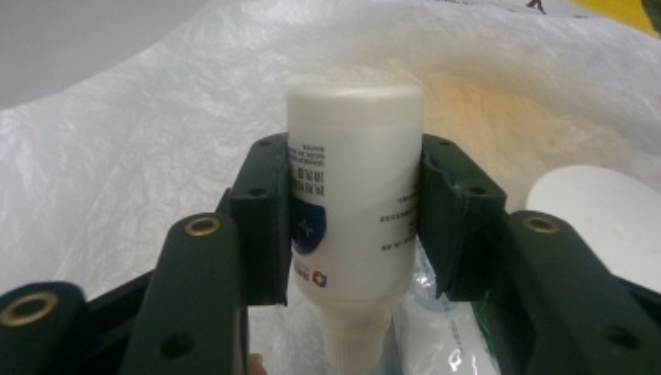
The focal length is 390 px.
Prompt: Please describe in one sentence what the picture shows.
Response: A dark two-jawed gripper holds a white plastic bottle upside down in front of a crinkled, translucent white plastic surface.

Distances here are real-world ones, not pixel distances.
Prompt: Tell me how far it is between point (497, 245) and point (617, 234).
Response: 10.7 cm

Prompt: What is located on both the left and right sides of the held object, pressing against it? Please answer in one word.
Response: Gripper

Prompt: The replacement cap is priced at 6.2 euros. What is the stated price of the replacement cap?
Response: 6.2 euros

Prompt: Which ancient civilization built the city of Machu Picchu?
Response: The Inca civilization built Machu Picchu.

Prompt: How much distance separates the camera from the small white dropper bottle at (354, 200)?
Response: 9.4 cm

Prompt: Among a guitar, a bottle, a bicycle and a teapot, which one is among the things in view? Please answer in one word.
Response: Bottle

